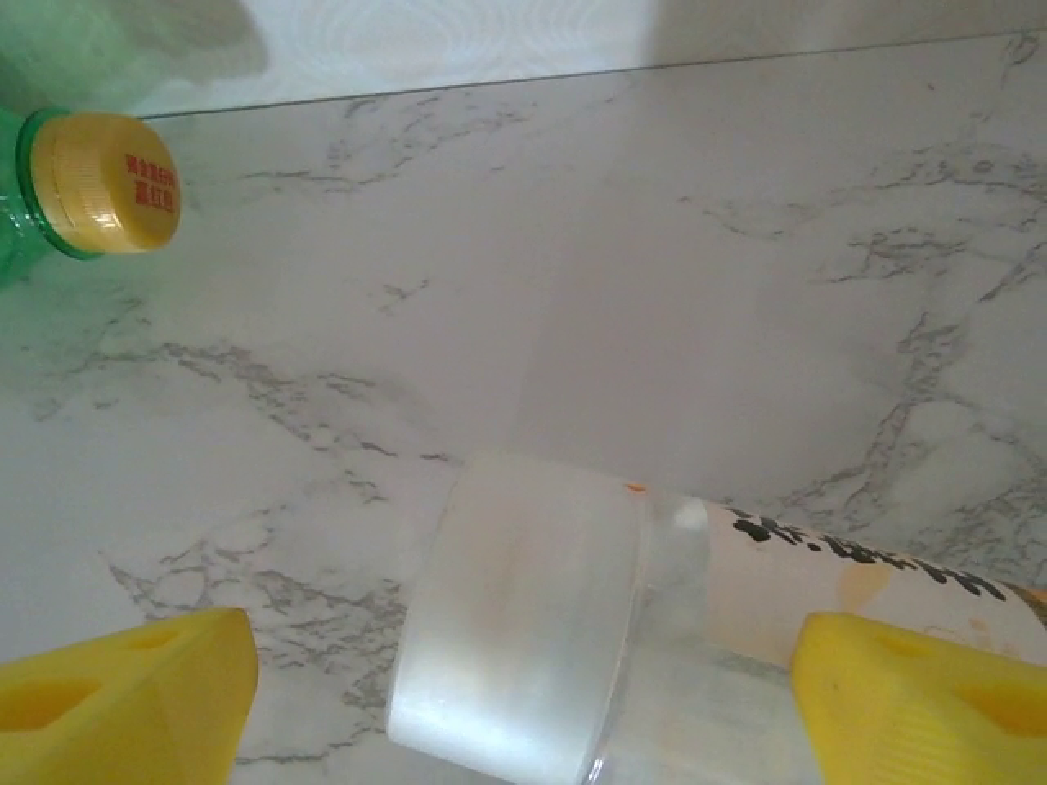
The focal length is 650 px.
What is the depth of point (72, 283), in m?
0.173
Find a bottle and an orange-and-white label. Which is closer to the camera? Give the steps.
Bottle: at (89, 180), depth ≈ 13.3 cm
Orange-and-white label: at (776, 573), depth ≈ 10.1 cm
Compare the depths: 10.1 < 13.3
Closer to the camera: orange-and-white label
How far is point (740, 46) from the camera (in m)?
0.185
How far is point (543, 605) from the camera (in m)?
0.098
